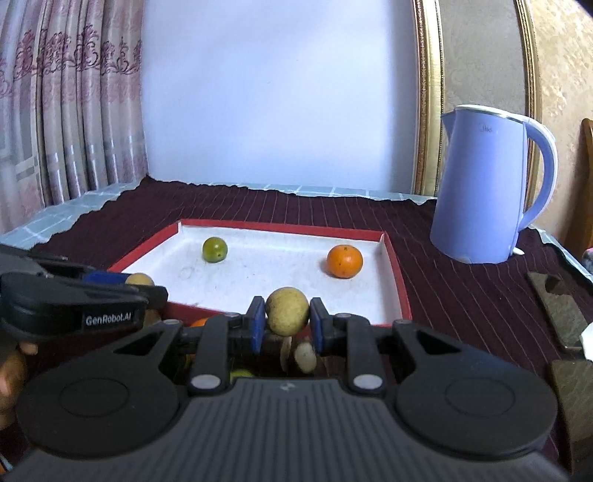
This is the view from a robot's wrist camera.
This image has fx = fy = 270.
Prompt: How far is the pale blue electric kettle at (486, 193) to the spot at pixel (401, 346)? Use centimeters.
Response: 35.4 centimeters.

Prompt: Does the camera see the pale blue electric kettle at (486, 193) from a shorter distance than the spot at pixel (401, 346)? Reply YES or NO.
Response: NO.

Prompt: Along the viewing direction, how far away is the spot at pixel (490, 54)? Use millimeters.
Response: 512 millimeters.

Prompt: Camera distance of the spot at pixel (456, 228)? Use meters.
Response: 0.355 meters.

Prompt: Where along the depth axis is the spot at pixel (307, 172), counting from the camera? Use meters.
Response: 0.980 meters.

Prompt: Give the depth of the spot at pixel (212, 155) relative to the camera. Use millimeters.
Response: 1091 millimeters.

